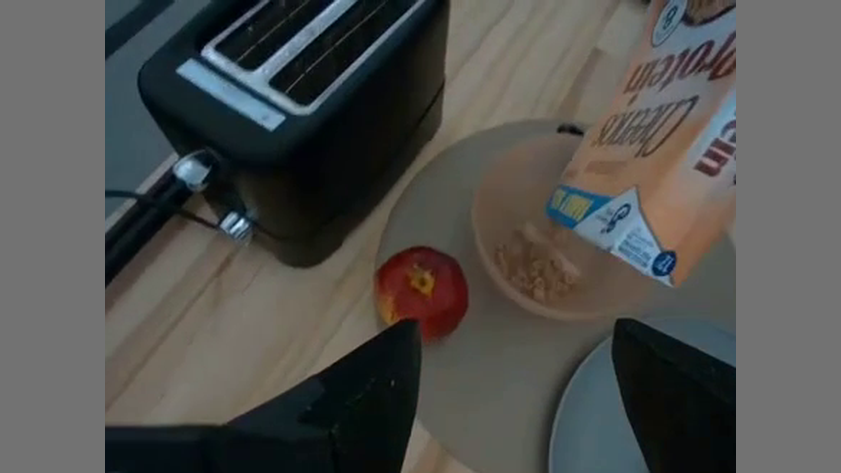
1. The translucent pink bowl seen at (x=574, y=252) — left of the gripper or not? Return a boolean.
False
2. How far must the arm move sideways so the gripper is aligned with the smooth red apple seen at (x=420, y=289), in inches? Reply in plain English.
About 2.2 inches left.
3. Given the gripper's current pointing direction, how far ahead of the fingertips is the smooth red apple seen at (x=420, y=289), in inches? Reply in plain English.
About 8.6 inches.
